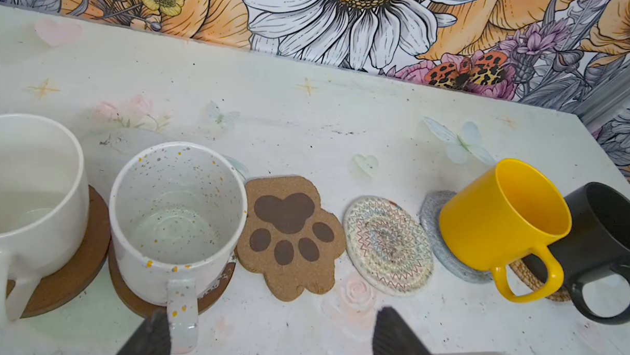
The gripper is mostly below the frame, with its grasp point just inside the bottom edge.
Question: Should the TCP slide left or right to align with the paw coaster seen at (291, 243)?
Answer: right

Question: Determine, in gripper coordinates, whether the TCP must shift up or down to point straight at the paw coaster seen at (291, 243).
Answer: down

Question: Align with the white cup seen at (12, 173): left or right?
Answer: left

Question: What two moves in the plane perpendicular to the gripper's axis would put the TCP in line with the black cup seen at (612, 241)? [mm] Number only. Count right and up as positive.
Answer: [336, -155]

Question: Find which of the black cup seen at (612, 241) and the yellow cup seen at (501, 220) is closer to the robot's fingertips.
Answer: yellow cup

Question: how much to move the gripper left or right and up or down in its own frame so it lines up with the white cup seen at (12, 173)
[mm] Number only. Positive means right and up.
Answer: [-183, -47]

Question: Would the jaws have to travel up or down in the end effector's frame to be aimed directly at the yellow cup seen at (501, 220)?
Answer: down

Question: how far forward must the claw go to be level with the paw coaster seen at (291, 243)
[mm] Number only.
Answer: 203

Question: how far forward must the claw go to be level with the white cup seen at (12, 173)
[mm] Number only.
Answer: 150

